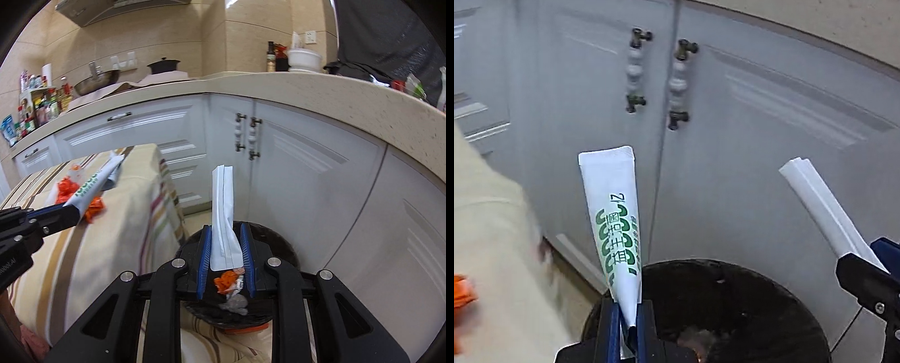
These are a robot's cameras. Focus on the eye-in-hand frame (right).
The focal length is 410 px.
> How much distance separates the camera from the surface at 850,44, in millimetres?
319
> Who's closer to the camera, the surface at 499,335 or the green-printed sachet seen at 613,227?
green-printed sachet seen at 613,227
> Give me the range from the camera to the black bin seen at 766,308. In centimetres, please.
48
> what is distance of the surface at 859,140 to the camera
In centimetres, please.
37
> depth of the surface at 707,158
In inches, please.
20
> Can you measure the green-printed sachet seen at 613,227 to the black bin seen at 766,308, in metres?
0.39
